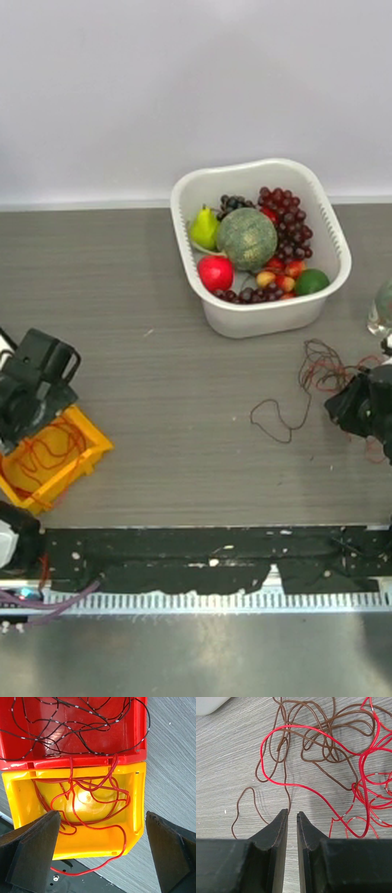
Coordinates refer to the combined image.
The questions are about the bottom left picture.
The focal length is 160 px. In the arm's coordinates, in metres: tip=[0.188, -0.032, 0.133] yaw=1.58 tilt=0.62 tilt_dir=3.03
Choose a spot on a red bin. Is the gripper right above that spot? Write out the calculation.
Red bin: pixel (3, 742)
Going straight down, the gripper lands at: (96, 788)
Offset right in the picture ≈ -0.101 m
Offset up in the picture ≈ 0.067 m
Picture right, in the arm's axes = (cos(yaw), sin(yaw)) = (cos(1.58), sin(1.58)) = (-0.009, 1.000)
Picture up, in the arm's axes = (-sin(yaw), cos(yaw)) = (-1.000, -0.009)
Move = offset right × picture right + offset up × picture up = -0.101 × (-0.009, 1.000) + 0.067 × (-1.000, -0.009) = (-0.066, -0.102) m
Goal = tip + move = (0.188, -0.032) + (-0.066, -0.102) = (0.122, -0.134) m
Distance to move = √((-0.066)² + (-0.102)²) = 0.121 m
Lined up (within 0.02 m)? 0.121 ≥ 0.02, so no
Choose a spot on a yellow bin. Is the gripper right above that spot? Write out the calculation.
Yellow bin: pixel (136, 815)
Going straight down, the gripper lands at: (96, 788)
Offset right in the picture ≈ 0.057 m
Offset up in the picture ≈ -0.034 m
Picture right, in the arm's axes = (cos(yaw), sin(yaw)) = (cos(1.58), sin(1.58)) = (-0.009, 1.000)
Picture up, in the arm's axes = (-sin(yaw), cos(yaw)) = (-1.000, -0.009)
Move = offset right × picture right + offset up × picture up = 0.057 × (-0.009, 1.000) + (-0.034) × (-1.000, -0.009) = (0.033, 0.057) m
Goal = tip + move = (0.188, -0.032) + (0.033, 0.057) = (0.221, 0.025) m
Distance to move = √(0.033² + 0.057²) = 0.066 m
Lined up (within 0.02 m)? 0.066 ≥ 0.02, so no
